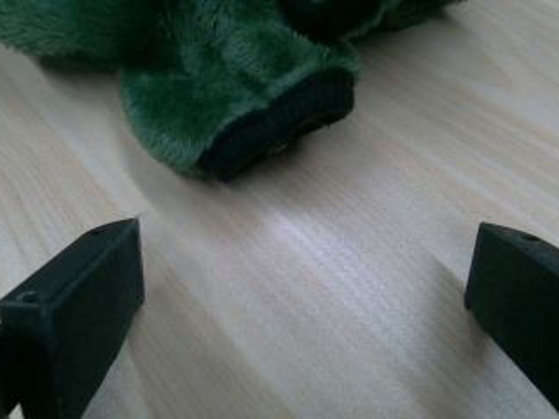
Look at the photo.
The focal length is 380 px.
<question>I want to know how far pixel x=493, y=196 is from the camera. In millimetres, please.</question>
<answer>Approximately 118 millimetres</answer>
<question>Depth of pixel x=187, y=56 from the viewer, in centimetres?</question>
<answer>Approximately 11.9 centimetres</answer>
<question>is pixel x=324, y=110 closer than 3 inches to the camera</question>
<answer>No</answer>
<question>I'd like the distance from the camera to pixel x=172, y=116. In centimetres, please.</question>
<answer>Approximately 11.1 centimetres</answer>
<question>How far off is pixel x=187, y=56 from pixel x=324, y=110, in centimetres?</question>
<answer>Approximately 4.8 centimetres</answer>
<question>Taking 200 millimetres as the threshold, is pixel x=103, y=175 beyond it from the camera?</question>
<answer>No</answer>
